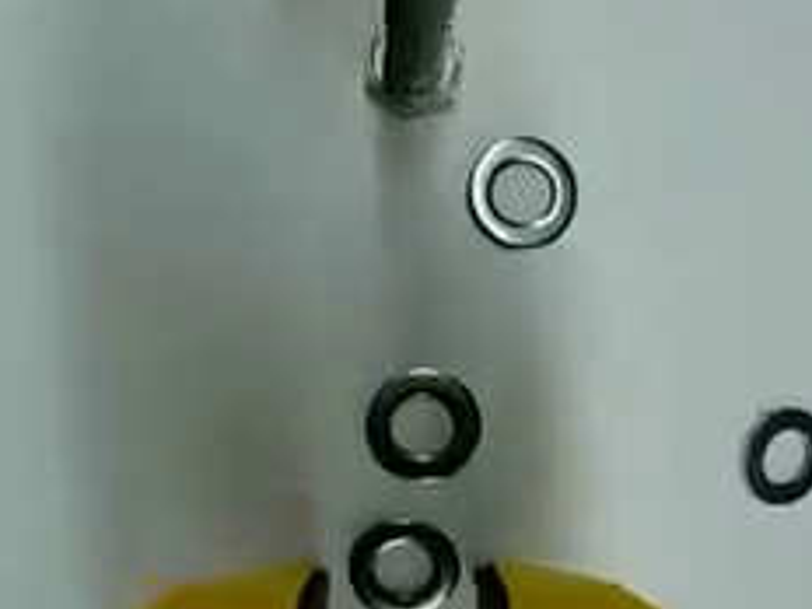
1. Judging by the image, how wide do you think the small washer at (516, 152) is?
1.9cm
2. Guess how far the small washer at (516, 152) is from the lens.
12.7cm
